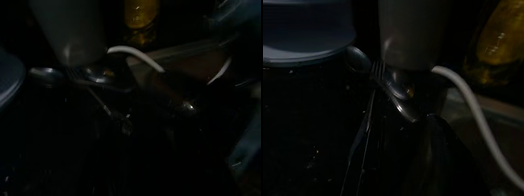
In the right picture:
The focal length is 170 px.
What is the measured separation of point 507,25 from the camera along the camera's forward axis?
0.24m

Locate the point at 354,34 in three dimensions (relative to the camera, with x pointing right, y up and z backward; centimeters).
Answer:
(-8.2, 13.3, -35.2)

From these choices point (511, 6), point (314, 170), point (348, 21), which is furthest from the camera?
point (348, 21)

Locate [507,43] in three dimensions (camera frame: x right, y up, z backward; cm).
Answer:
(17.3, 7.9, -24.6)

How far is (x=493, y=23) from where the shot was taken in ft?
0.81

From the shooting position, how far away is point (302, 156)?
148 millimetres

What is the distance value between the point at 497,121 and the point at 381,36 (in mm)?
232

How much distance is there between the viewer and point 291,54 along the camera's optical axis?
0.878 ft

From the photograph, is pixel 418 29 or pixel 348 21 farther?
pixel 348 21

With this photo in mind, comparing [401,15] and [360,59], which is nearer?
[401,15]

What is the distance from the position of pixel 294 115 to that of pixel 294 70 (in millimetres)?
101

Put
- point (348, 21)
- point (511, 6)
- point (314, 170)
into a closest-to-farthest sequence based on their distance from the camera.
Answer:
point (314, 170)
point (511, 6)
point (348, 21)

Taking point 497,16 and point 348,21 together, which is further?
point 348,21

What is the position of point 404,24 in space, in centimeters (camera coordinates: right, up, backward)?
(1.8, 10.5, -24.1)

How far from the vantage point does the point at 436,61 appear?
28.3 centimetres

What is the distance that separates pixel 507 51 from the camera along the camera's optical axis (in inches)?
9.81

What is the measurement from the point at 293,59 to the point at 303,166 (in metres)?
0.19

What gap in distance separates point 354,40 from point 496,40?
25.4cm

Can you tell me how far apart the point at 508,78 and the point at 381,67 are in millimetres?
205

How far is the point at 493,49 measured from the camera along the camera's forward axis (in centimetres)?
25.9

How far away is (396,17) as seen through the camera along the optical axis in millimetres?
244

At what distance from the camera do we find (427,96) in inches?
9.08
